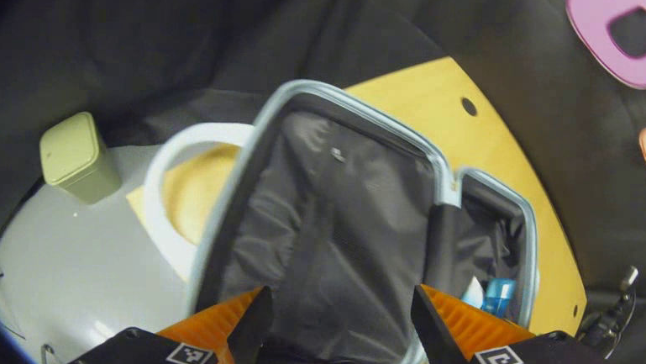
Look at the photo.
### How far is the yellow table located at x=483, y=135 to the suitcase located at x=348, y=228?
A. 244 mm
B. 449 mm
B

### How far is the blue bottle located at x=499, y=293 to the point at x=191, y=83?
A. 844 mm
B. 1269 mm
A

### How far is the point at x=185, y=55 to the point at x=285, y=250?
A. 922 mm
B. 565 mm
B

